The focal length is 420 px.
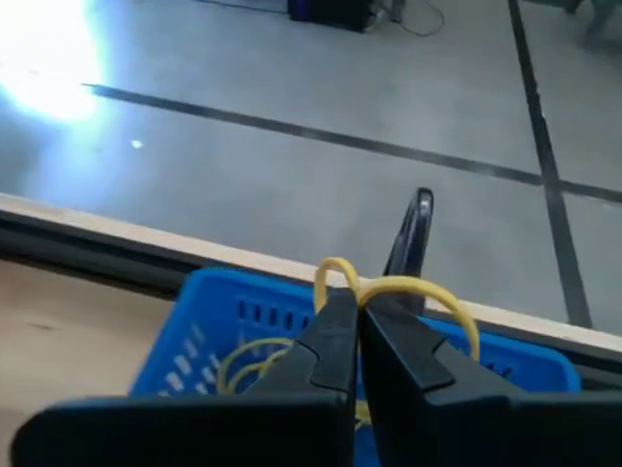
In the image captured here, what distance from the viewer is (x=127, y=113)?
1766 mm

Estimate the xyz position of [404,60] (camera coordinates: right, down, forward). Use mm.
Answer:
(506, -932, 2246)

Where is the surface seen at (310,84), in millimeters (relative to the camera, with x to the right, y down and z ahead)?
(-2, -711, 2015)

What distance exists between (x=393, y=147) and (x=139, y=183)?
3.275 feet

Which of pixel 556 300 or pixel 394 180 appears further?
pixel 394 180

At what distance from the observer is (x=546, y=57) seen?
2.411 meters

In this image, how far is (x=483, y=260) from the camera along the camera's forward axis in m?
1.375

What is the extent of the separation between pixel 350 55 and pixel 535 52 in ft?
3.751

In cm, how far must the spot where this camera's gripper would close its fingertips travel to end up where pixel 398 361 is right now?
4.2

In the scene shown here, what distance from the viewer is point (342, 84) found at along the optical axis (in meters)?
2.038

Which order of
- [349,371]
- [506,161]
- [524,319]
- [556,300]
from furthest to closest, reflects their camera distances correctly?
[506,161] > [556,300] > [524,319] > [349,371]

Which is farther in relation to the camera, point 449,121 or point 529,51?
point 529,51

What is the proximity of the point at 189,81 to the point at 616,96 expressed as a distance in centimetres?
219.5

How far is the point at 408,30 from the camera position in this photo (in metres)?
2.503

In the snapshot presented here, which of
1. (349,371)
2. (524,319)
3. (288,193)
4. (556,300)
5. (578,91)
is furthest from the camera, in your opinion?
(578,91)

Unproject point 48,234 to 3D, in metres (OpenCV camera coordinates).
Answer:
(-0.144, 0.000, 0.233)

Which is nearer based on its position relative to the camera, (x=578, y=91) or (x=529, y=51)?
(x=578, y=91)

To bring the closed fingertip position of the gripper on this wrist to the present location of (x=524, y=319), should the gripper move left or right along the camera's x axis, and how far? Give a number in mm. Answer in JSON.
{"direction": "right", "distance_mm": 98}

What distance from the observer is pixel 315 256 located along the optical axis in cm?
134.1

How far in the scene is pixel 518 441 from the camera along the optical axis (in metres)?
0.035

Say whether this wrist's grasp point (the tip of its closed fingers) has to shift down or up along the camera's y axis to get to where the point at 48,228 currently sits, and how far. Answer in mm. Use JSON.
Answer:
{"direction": "up", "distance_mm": 21}

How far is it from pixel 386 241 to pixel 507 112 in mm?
1097

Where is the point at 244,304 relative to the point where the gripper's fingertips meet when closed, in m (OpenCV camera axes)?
(-0.042, 0.011, 0.071)

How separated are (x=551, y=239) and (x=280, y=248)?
95.1cm

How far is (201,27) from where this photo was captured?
90.76 inches

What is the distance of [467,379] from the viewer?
6.0 centimetres

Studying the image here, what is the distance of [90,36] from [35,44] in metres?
0.249
